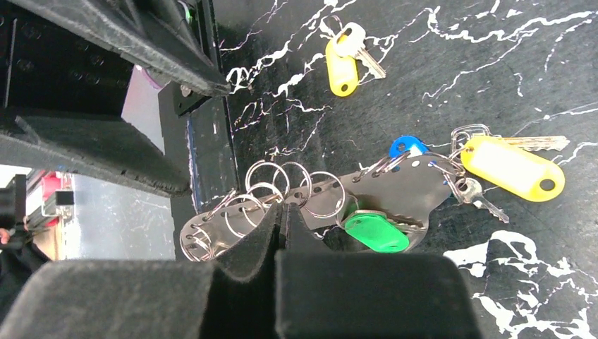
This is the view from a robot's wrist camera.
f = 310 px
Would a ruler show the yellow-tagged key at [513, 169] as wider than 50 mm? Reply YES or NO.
NO

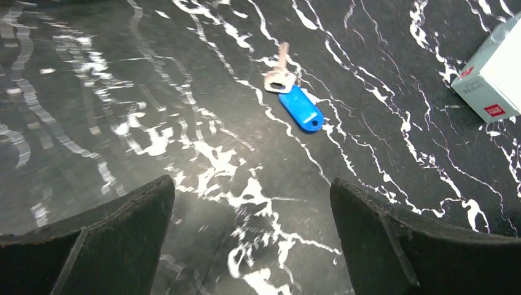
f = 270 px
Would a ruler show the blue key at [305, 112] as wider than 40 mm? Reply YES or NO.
NO

